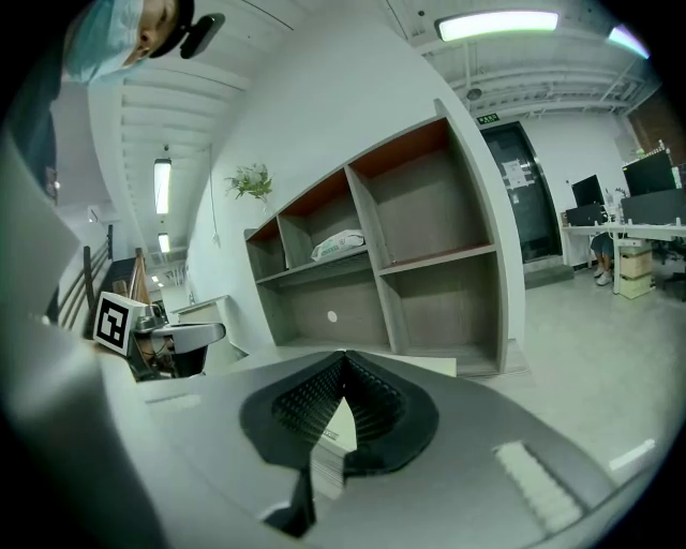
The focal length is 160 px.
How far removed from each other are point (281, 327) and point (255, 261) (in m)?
0.362

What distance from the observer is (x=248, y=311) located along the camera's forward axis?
1207 mm

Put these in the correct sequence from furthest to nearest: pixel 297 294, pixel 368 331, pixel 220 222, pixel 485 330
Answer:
1. pixel 220 222
2. pixel 297 294
3. pixel 368 331
4. pixel 485 330

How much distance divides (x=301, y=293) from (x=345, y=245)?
0.402m

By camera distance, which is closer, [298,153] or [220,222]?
[298,153]

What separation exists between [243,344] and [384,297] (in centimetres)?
180.5

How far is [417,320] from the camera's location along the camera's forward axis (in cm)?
46.0

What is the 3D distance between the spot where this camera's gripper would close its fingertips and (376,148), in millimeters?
395

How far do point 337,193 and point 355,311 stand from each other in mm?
418

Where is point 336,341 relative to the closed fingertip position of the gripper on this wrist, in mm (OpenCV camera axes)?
(-36, 246, 557)

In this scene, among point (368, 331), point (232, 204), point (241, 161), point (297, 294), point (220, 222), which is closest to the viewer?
point (368, 331)

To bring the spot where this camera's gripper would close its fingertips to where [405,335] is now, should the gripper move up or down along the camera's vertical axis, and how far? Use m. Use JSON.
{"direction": "down", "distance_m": 0.137}

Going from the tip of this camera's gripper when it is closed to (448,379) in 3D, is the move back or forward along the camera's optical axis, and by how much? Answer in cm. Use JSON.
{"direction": "back", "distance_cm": 4.5}

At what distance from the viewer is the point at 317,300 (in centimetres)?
68.0

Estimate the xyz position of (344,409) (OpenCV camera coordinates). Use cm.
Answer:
(-0.3, 24.4, 23.8)

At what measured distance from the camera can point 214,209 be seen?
1.361m

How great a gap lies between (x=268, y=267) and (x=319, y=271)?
1.088 ft

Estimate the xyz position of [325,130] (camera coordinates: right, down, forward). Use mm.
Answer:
(-82, -560, 516)

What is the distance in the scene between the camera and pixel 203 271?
6.818 ft

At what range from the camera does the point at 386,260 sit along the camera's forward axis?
0.424m

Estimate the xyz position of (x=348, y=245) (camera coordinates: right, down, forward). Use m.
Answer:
(0.008, -0.071, 0.422)

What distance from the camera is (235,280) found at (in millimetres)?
1256

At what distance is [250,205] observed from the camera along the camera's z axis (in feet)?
2.993

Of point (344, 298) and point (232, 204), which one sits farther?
point (232, 204)

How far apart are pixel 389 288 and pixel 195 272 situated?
12.629ft

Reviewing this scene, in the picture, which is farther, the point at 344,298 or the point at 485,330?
the point at 344,298

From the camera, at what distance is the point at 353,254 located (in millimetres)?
427
